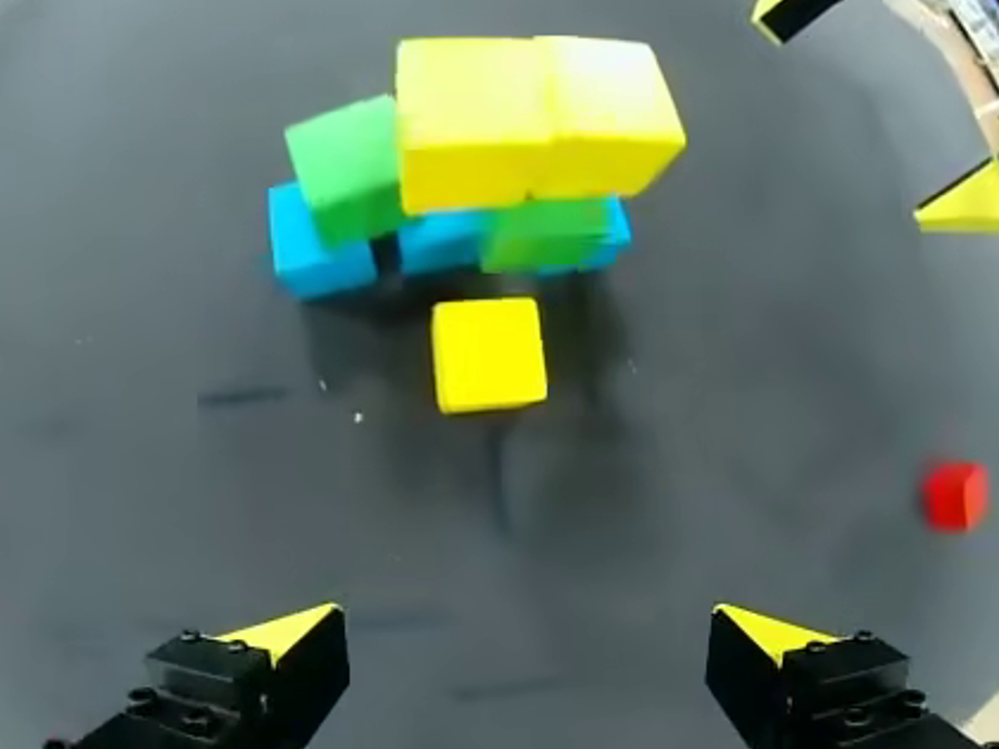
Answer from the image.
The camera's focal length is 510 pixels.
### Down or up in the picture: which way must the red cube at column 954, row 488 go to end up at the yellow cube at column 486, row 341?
Up

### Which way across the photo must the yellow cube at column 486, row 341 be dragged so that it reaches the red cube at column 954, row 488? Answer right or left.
Right

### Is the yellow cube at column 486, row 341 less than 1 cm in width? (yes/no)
No

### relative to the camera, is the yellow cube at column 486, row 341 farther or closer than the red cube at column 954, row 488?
Closer

